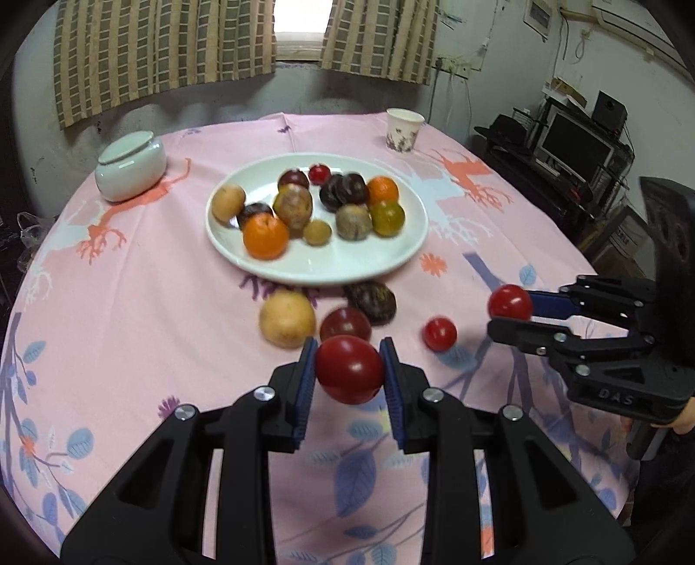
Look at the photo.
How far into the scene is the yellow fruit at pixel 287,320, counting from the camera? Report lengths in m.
about 0.192 m
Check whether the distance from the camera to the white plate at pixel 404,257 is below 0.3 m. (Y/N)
Y
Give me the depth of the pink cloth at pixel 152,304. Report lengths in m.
about 0.207 m
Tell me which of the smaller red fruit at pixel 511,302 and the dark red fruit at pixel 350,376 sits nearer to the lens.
the dark red fruit
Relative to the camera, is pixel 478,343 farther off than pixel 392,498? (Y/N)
Y
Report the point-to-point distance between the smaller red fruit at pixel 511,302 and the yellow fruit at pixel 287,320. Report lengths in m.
about 0.154 m
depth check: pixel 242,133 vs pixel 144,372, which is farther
pixel 242,133
